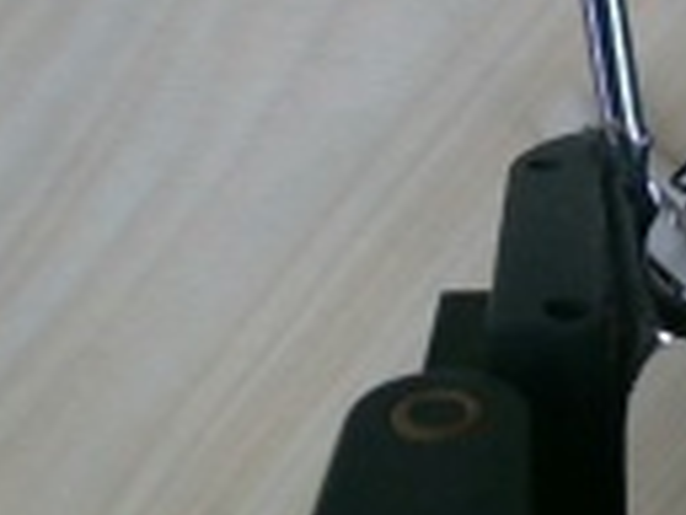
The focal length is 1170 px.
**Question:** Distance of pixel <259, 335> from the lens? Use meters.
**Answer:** 0.224 m

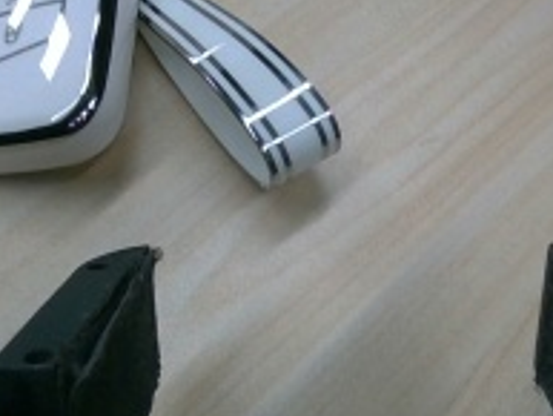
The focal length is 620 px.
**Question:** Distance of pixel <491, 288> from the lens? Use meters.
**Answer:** 0.130 m

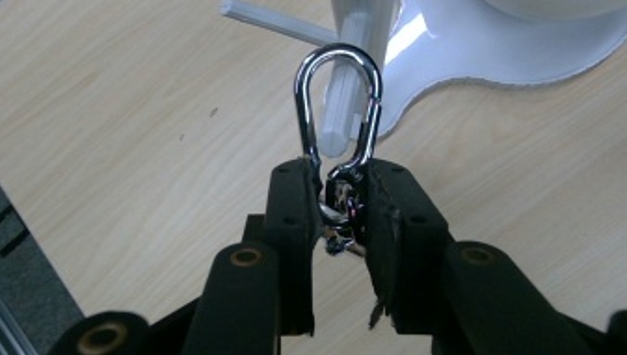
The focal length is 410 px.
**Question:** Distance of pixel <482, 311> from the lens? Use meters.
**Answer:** 0.059 m

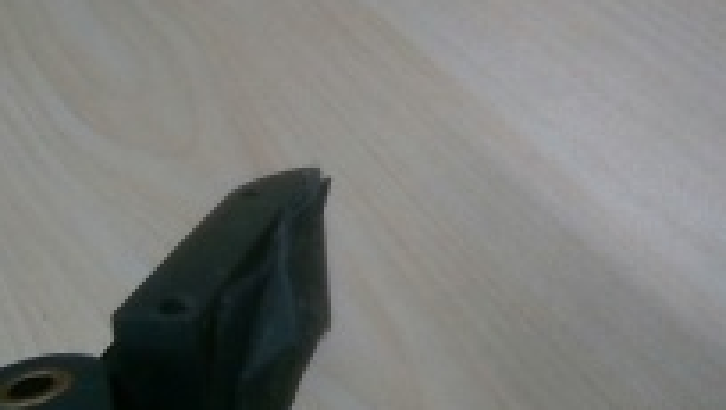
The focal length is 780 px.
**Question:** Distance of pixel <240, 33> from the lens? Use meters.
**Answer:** 0.176 m

